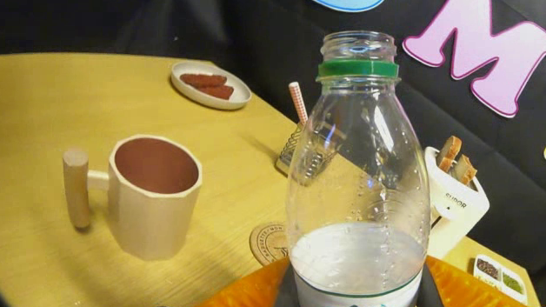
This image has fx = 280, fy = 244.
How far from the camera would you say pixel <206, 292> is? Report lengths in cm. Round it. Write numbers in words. Twenty-two centimetres
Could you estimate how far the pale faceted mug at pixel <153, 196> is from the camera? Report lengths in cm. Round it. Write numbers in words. Nineteen centimetres
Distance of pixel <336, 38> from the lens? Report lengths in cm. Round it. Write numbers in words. Nine centimetres
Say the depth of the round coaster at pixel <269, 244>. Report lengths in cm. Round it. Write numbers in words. Thirty centimetres
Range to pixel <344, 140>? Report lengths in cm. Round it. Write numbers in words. Nine centimetres
